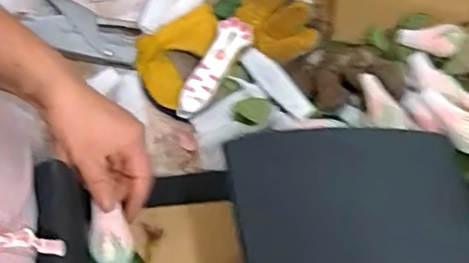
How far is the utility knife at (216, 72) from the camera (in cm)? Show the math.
Opposite edges: (242, 21), (185, 119)
Actual size across the line of sight ≈ 11.8 cm
Apparent size = sqrt((242 - 185)^2 + (119 - 21)^2) = 113 px
Focal length ≈ 560 px
Distance = focal length * actual size / apparent size = 560 * 11.8 / 113 = 58.5 cm
